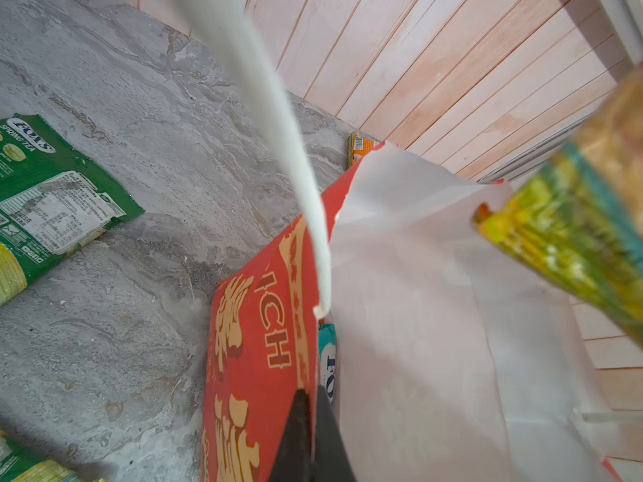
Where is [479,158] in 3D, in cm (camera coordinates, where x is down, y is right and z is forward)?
(-19.7, 40.5, 71.9)

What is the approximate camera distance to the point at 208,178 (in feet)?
1.19

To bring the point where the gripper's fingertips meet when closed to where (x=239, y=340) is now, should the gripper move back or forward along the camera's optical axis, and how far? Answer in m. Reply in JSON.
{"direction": "forward", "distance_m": 0.056}

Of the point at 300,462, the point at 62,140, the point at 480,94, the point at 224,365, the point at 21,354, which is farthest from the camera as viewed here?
the point at 480,94

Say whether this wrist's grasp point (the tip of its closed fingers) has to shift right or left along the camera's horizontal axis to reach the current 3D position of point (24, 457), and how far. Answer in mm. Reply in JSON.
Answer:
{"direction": "left", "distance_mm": 209}

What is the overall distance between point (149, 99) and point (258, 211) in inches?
7.84

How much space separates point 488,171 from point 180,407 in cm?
85.1

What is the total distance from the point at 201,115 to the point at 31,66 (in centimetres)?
17.8

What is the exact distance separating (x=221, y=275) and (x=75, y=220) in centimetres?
14.7

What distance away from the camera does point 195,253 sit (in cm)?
31.6

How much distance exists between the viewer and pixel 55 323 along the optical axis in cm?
22.8

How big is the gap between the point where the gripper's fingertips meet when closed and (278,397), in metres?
0.02

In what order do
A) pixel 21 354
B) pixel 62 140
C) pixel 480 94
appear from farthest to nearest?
pixel 480 94, pixel 62 140, pixel 21 354

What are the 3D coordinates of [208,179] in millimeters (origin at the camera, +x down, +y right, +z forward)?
(-77, -154, 362)

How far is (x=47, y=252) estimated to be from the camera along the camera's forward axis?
8.97 inches

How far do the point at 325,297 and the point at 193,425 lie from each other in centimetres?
26.2

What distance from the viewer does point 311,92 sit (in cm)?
53.5

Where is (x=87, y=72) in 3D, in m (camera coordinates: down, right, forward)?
(-0.193, -0.288, 0.324)

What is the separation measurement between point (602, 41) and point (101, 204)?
791 millimetres

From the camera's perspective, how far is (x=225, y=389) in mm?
165

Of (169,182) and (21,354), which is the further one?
(169,182)

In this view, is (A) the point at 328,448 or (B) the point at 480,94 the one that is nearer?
(A) the point at 328,448

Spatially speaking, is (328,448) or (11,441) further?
(11,441)

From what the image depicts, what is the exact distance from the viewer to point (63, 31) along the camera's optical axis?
0.33 m

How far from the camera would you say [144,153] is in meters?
0.33

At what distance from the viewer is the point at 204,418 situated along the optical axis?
0.24 meters

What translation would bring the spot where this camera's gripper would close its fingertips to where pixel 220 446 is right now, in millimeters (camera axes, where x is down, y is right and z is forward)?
(71, -61, 76)
